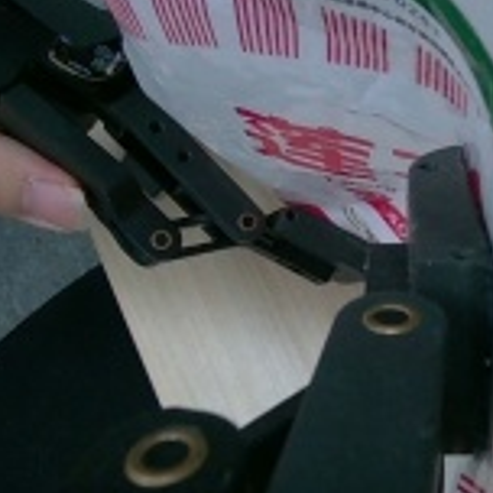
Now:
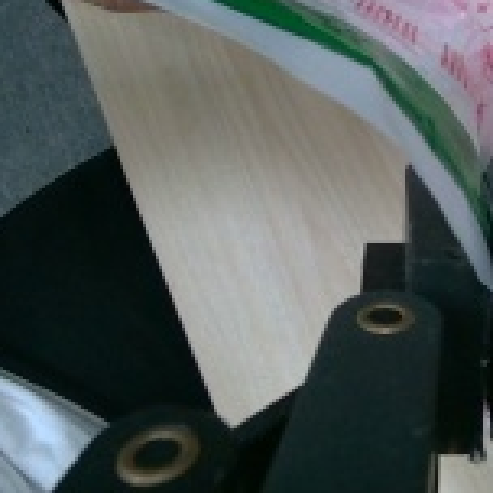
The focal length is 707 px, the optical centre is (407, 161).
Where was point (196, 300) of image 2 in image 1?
hidden
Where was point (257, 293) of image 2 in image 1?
hidden
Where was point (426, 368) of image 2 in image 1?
on the gripper
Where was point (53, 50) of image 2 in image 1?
hidden
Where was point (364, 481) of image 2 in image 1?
on the gripper
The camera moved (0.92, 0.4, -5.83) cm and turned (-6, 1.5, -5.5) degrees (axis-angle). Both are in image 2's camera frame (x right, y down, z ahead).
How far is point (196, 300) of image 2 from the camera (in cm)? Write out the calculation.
Match in image 1: hidden, so can't triangulate
Estimated depth ~ 29.6 cm
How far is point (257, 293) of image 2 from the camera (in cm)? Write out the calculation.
Match in image 1: hidden, so can't triangulate
Estimated depth ~ 29.2 cm
